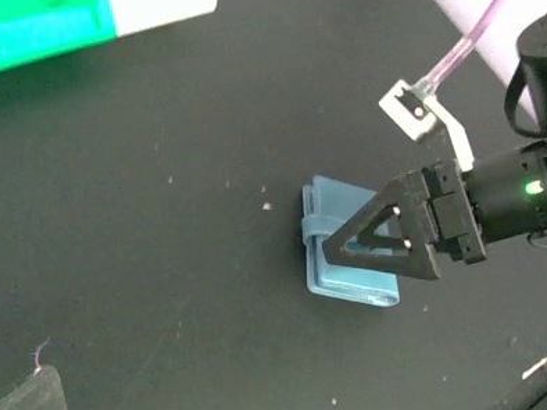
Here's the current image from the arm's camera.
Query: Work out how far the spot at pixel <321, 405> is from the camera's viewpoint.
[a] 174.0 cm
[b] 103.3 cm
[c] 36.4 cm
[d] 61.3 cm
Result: c
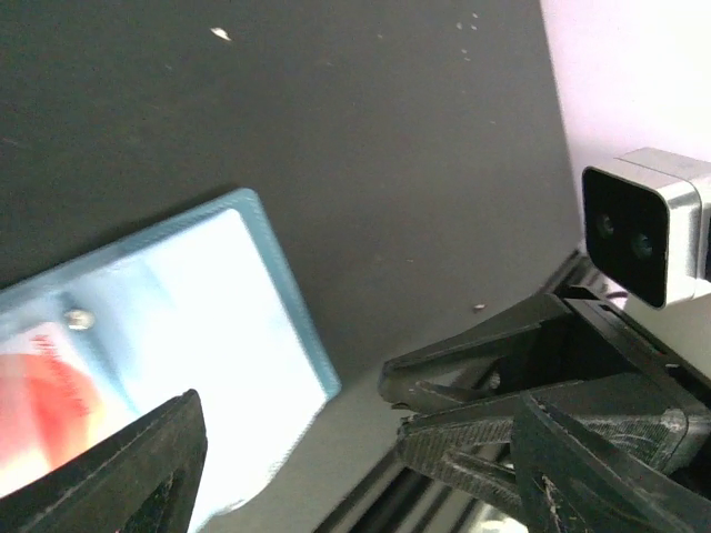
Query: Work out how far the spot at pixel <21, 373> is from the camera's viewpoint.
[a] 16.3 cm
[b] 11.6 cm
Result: b
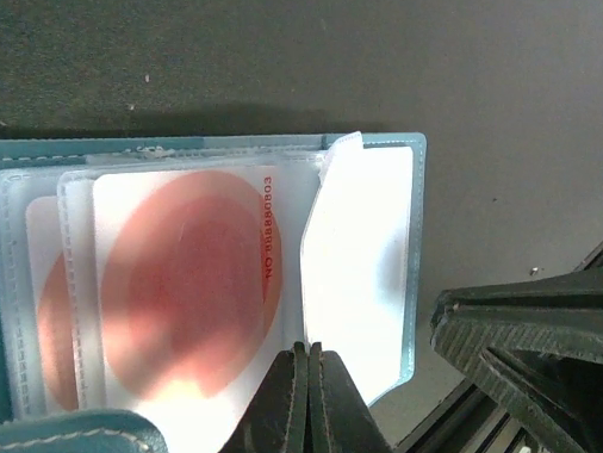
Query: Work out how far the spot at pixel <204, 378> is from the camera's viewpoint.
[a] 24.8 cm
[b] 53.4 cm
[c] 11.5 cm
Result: c
